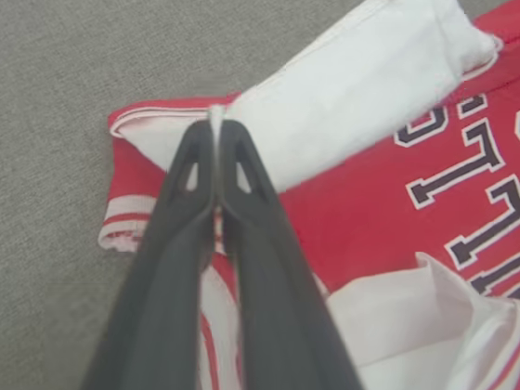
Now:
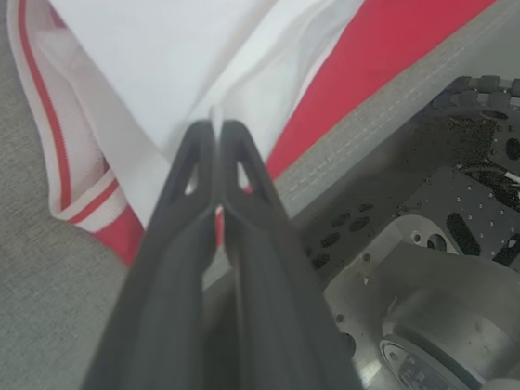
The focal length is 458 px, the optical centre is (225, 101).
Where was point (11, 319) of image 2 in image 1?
out of view
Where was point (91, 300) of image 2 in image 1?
out of view
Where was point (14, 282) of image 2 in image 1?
out of view
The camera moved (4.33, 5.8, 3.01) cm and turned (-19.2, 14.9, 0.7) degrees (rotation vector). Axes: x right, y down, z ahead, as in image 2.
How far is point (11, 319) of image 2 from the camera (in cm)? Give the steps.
Match in image 1: out of view, so can't triangulate
Depth ≈ 16.5 cm
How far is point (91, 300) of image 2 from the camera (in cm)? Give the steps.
Match in image 1: out of view, so can't triangulate
Depth ≈ 17.8 cm
